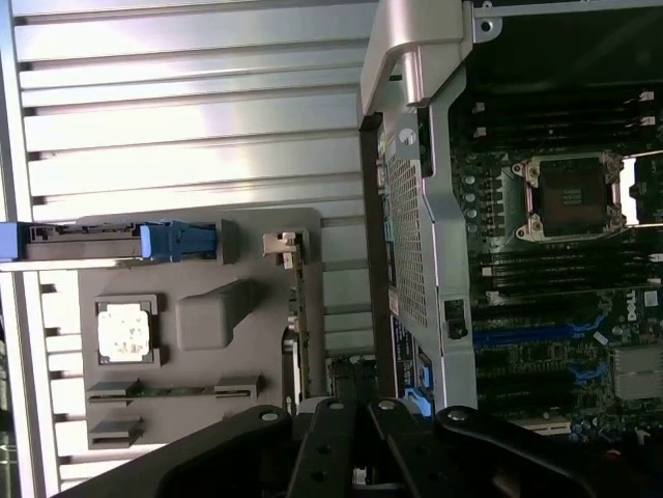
extra depth of the surface at (342, 316) over the gpu located at (295, 312) ... 0.077 m
d(the gpu located at (295, 312), the surface at (291, 323)) ... 0.010 m
nearest pick (the surface at (631, 267), the surface at (291, 323)) ... the surface at (291, 323)
camera-to-surface at (384, 184) distance ... 0.331 m
depth at the surface at (559, 333) ... 0.347 m
the surface at (280, 206) depth from viewpoint ... 0.369 m
the surface at (569, 236) distance from viewpoint ... 0.351 m
